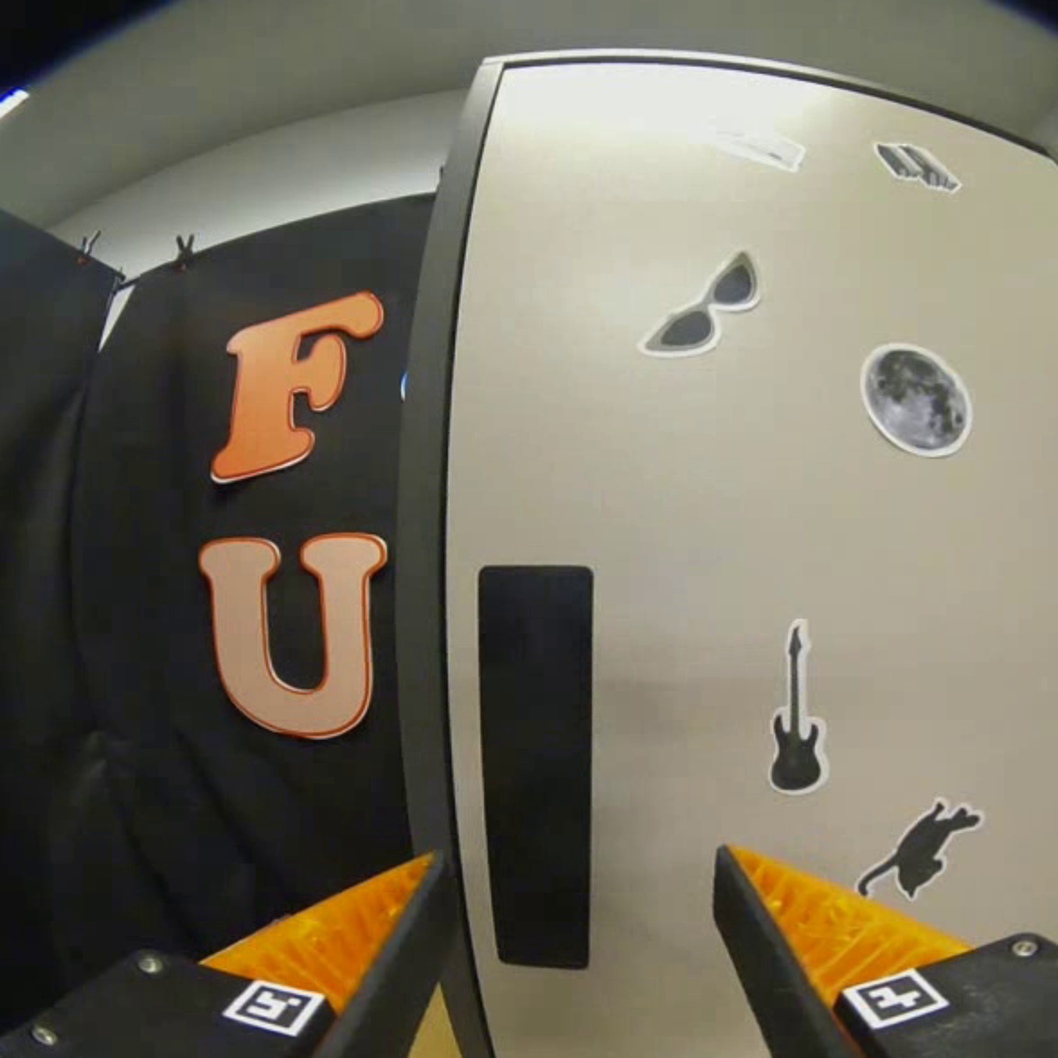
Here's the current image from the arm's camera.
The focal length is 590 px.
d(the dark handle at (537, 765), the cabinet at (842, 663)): 11.5 centimetres.
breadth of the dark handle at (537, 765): 3.9 centimetres.
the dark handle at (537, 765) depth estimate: 20.0 centimetres.
